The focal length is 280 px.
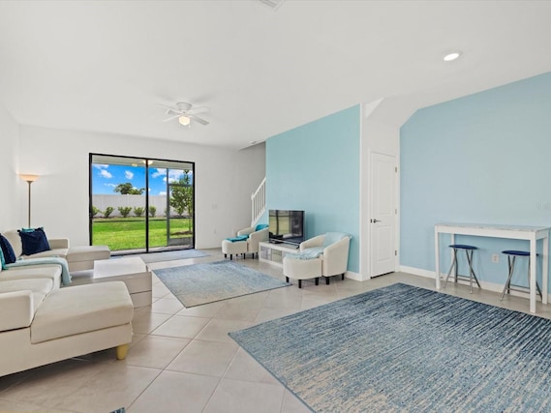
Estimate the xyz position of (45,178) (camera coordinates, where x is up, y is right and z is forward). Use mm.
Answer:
(597, -4884, 5649)

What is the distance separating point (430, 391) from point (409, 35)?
116 inches

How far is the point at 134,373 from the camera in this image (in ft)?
6.40

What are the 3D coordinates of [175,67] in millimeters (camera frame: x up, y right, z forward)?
(1616, -1161, 3149)

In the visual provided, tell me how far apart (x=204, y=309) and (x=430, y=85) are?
4128 millimetres

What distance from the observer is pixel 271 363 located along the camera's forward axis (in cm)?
213

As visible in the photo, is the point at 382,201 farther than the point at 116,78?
Yes

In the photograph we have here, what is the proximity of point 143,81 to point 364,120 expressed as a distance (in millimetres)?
3315

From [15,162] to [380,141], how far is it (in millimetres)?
6654

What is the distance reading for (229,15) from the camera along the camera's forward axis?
2315 mm

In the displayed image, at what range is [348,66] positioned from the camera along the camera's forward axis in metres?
3.23

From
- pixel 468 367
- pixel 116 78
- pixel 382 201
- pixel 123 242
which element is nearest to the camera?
pixel 468 367

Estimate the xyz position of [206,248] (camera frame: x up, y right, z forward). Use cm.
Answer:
(-116, -193, 762)

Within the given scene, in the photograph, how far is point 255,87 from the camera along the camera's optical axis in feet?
12.4

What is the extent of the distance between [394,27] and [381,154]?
2.46 m

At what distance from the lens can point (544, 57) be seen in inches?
125

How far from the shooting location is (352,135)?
15.3 ft

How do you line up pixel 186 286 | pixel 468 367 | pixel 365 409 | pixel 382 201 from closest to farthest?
pixel 365 409 < pixel 468 367 < pixel 186 286 < pixel 382 201

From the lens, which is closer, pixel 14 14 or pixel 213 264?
pixel 14 14

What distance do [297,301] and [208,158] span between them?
211 inches

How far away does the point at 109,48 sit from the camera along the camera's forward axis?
2.74 meters

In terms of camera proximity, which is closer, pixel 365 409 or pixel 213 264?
pixel 365 409

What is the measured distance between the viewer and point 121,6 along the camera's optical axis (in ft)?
7.06
